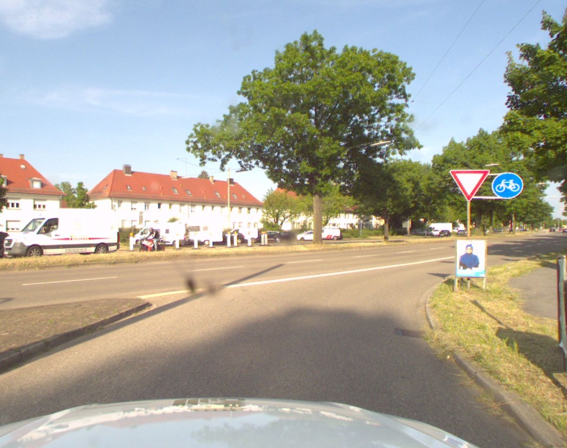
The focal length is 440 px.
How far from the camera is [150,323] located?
7022mm

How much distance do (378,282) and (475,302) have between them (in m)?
4.46

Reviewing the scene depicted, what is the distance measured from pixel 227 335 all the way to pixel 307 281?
7.20 metres

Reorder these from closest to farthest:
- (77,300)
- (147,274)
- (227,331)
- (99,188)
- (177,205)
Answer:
(227,331) < (77,300) < (147,274) < (99,188) < (177,205)

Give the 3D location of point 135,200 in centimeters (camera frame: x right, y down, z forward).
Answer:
(-2295, -364, 6514)

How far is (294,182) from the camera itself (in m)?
31.4

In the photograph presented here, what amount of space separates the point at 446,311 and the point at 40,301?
8.17m

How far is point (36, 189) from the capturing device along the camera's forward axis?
2105 inches

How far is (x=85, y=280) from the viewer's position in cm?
1244

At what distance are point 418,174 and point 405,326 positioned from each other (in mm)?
78589

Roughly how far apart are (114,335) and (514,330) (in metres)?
5.82

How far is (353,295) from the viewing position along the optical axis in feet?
36.9

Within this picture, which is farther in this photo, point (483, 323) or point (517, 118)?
point (517, 118)

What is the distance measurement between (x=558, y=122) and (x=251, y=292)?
54.2 feet

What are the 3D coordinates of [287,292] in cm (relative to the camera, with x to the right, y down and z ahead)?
(3, 172, 1143)

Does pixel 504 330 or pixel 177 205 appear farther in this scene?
pixel 177 205

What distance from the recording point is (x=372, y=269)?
18959 millimetres

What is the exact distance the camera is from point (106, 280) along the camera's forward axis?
12.6 metres

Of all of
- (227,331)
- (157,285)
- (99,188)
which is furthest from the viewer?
(99,188)

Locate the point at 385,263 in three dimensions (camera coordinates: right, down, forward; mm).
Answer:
(4571, 1830, 22169)

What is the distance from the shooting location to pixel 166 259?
1944 cm

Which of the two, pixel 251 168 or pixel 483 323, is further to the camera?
pixel 251 168

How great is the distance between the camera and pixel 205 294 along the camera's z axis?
10348mm
